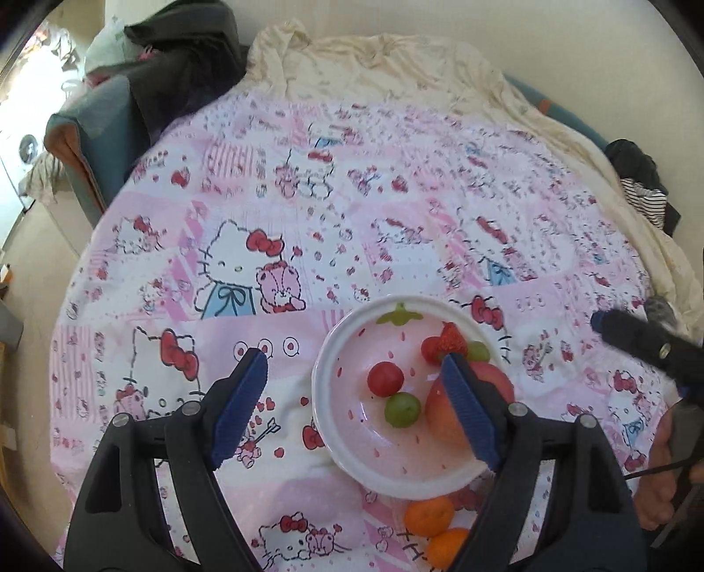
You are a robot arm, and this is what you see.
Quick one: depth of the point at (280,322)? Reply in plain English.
The point at (280,322) sits about 240 mm away.
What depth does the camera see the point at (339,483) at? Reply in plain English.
That's 174 mm.
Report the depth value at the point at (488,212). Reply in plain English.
Estimated at 399 mm.
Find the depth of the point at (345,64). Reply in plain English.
That's 851 mm.
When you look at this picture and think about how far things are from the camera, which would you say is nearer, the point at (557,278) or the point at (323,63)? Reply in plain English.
The nearer one is the point at (557,278).
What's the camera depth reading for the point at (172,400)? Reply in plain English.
That's 181 mm.
